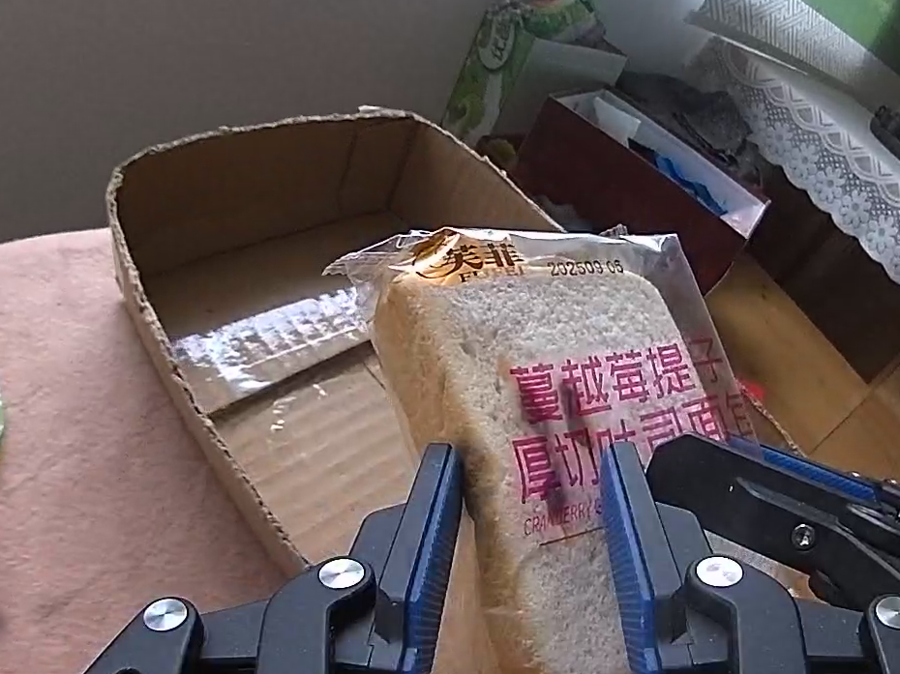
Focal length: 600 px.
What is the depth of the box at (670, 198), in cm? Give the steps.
Physical span ≈ 30.3 cm
Edge pixels: (535, 122), (746, 241)
Span in the image = √((746 − 535)² + (241 − 122)²) = 242 px
Depth = focal length × physical span / span in the image = 600 × 30.3 / 242 = 75.1 cm
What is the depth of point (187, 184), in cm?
21.4
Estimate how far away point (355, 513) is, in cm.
19.7
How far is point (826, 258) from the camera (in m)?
1.261
